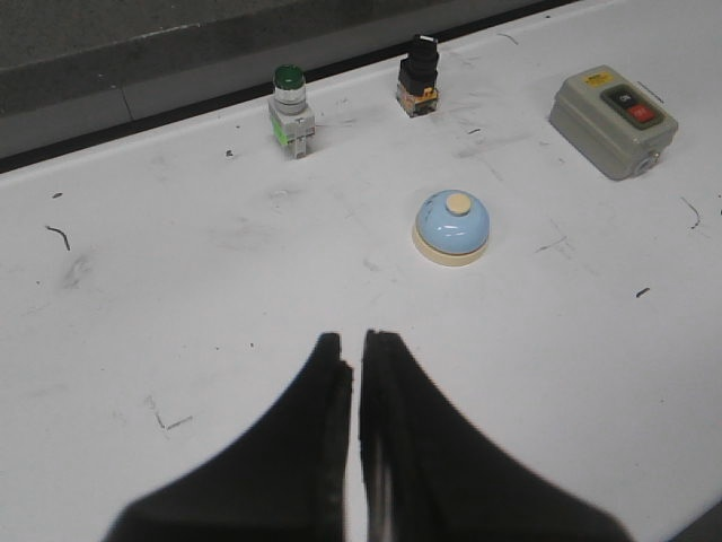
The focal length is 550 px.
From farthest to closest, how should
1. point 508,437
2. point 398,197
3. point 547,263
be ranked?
point 398,197
point 547,263
point 508,437

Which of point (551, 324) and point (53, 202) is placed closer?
point (551, 324)

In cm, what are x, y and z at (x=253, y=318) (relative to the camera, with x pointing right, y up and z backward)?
(-8.0, -5.4, -40.8)

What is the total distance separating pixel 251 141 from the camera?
1.683ft

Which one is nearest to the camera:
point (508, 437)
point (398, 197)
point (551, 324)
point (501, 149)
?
point (508, 437)

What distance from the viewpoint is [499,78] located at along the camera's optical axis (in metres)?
0.587

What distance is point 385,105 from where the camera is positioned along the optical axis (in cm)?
55.2

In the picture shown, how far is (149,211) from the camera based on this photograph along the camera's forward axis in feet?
1.507

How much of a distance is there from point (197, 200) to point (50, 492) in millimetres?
236

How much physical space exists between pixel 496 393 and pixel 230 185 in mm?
276

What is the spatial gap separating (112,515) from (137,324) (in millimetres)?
125

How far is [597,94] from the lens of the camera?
0.498 m

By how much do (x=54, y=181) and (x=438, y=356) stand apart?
1.148 ft

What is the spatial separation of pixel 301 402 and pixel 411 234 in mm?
378

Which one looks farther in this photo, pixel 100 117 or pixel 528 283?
pixel 100 117

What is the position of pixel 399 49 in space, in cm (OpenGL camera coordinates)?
(4.1, 21.2, -60.0)

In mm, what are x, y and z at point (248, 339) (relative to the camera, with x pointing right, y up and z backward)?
(-81, -67, -398)

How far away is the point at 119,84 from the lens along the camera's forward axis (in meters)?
0.459

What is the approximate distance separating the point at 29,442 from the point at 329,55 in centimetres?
42.0

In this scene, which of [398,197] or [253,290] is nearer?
[253,290]

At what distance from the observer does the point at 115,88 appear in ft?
1.564

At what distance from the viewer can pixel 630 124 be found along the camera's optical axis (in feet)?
1.568

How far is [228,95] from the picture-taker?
540 millimetres
